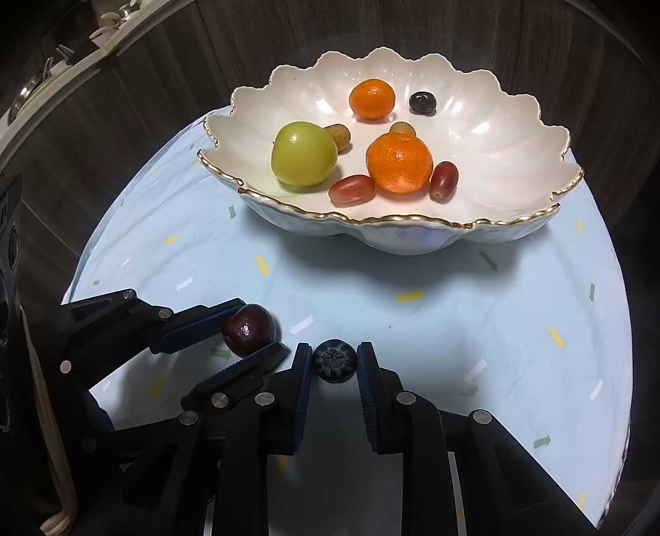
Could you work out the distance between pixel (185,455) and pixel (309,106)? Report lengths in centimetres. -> 29.2 centimetres
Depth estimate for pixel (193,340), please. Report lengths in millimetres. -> 117 millimetres
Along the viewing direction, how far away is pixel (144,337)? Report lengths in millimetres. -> 97 millimetres
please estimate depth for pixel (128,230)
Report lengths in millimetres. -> 202 millimetres
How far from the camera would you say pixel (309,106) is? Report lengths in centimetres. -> 22.2 centimetres
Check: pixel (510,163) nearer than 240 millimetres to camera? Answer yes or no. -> yes
